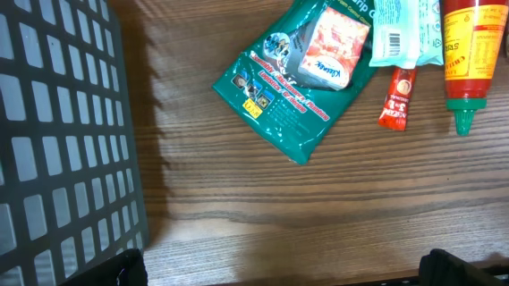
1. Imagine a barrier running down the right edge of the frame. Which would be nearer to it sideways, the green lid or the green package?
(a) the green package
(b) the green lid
b
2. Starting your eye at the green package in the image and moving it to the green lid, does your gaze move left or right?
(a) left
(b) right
b
